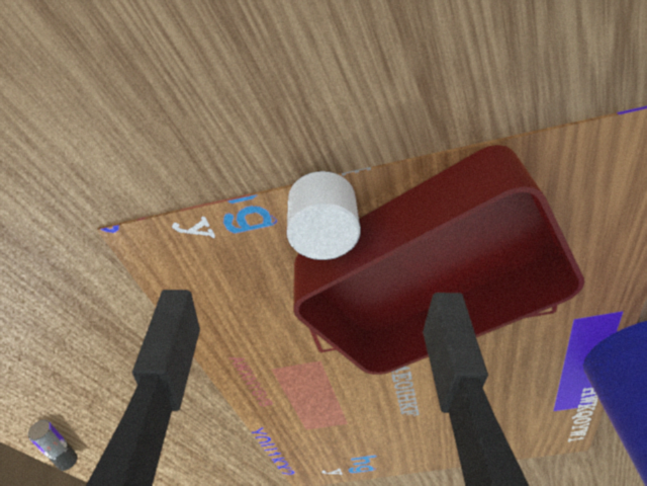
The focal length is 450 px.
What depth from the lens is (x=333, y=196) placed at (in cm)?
16.6

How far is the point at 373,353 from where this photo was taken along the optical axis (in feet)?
0.77

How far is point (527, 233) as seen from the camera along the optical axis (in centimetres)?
20.0

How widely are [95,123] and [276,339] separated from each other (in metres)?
0.14

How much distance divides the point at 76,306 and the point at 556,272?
0.771 ft

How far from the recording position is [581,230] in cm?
20.4

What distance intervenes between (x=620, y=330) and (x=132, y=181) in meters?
0.27

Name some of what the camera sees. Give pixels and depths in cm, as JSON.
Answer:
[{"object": "tray", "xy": [459, 257], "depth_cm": 20.9}, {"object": "cylinder", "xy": [322, 216], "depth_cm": 16.4}, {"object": "battery", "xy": [53, 444], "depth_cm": 30.6}]

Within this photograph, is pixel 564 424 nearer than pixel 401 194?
No

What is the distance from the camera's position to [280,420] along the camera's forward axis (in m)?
0.32

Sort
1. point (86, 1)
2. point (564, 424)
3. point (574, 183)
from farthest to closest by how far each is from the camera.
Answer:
point (564, 424) → point (574, 183) → point (86, 1)

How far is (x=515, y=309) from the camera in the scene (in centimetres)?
20.3

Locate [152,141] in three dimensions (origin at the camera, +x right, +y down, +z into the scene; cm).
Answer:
(-6.5, -3.9, 16.9)

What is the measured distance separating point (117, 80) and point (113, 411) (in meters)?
0.24

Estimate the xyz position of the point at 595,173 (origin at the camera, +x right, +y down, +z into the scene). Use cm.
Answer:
(11.2, -2.9, 18.4)

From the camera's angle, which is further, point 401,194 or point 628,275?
point 628,275

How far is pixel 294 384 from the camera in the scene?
0.28m

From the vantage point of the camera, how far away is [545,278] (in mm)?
203
